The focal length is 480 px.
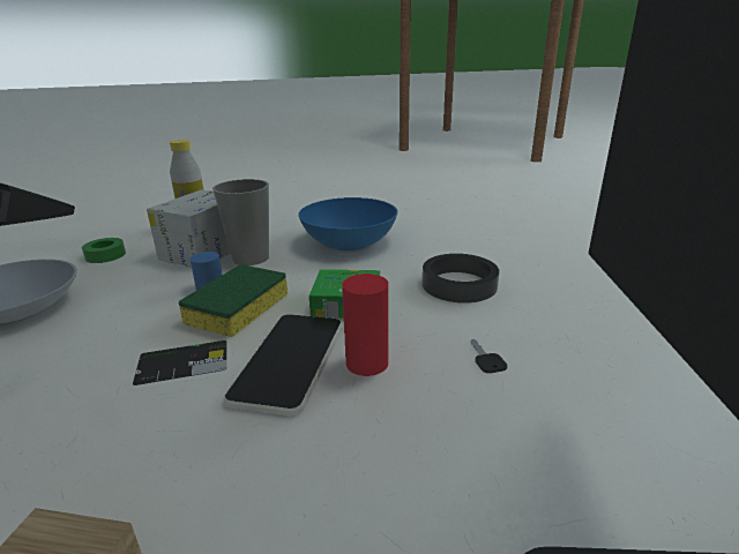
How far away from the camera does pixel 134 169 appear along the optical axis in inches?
49.42

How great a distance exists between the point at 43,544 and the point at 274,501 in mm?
133

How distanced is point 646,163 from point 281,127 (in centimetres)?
172.5

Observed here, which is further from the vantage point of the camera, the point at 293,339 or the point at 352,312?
the point at 293,339

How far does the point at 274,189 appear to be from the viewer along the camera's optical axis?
1.049m

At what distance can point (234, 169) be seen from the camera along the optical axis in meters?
1.235

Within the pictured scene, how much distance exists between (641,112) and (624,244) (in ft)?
0.268

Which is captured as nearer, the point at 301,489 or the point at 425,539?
the point at 425,539

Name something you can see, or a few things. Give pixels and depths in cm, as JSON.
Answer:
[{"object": "card", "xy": [180, 362], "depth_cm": 47.7}, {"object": "sponge", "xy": [233, 299], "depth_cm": 53.3}, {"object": "cylinder", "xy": [206, 268], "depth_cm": 59.5}]

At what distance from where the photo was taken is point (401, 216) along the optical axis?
2.862 ft

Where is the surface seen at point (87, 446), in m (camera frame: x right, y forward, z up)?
(-0.225, 0.380, -0.135)

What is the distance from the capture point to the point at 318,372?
0.449 m

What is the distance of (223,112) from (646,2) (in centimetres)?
229.5

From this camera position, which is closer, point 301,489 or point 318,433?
point 301,489

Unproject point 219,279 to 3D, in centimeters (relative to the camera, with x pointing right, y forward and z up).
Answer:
(-18.2, 57.9, -0.4)

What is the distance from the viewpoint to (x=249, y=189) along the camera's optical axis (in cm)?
70.0

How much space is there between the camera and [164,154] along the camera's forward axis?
142.7 centimetres

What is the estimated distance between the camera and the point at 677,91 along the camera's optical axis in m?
0.254
